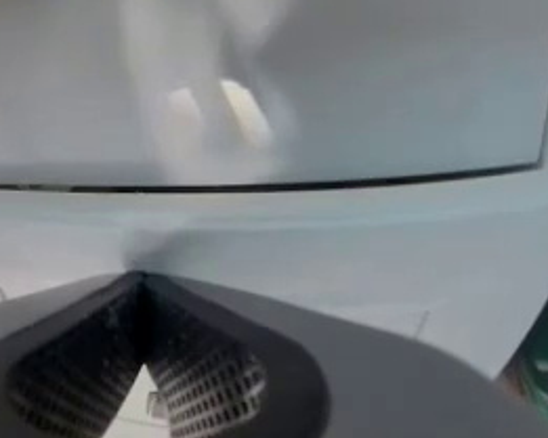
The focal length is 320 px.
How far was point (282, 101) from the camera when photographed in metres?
0.105

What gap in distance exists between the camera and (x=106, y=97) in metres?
0.094

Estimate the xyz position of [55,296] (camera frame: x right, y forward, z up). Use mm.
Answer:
(-65, 86, -29)

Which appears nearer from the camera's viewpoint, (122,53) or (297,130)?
(122,53)

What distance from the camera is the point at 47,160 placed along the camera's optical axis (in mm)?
101

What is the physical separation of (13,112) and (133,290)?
8.4 cm

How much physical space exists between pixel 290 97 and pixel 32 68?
0.097m

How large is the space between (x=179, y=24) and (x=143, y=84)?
0.025 metres

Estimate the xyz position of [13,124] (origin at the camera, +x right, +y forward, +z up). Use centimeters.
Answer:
(-10.0, 9.2, 3.2)

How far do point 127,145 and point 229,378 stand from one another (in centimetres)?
8.2

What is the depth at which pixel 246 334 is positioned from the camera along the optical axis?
84 millimetres

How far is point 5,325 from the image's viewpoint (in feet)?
0.216

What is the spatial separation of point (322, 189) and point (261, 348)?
0.209 feet

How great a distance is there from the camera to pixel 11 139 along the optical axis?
95 mm

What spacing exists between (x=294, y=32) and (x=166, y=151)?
0.201 ft

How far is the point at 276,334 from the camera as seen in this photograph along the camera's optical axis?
85 millimetres

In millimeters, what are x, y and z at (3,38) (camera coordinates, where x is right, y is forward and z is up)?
(-98, 75, 64)

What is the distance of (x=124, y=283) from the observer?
10.1cm

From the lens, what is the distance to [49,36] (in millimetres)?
79

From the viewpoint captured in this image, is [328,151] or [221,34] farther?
[328,151]

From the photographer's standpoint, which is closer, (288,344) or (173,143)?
(288,344)
